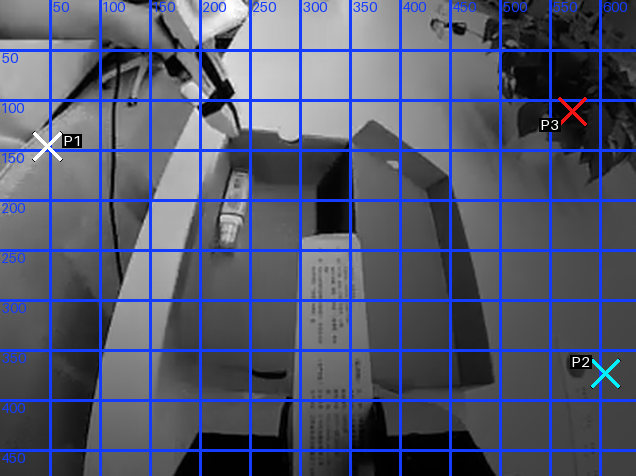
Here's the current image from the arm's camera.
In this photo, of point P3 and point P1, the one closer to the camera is point P1.
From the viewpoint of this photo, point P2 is 39.1 cm away.
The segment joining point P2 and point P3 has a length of 43.2 cm.
